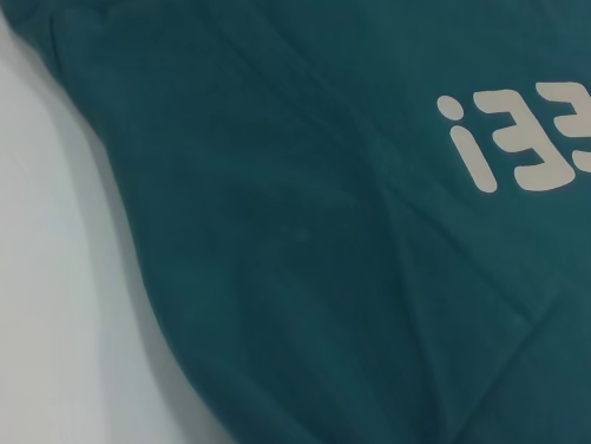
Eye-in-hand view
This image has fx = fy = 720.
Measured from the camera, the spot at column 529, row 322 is 27.0 cm away.
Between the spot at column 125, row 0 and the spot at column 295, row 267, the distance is 12.6 cm.
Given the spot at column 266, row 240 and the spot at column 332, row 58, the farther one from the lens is the spot at column 332, row 58.
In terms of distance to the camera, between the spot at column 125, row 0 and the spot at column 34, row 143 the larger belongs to the spot at column 125, row 0.
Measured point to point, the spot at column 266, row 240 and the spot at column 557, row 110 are 17.6 cm apart.
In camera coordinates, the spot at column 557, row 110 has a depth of 34.7 cm.
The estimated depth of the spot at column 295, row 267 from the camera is 24.5 cm.
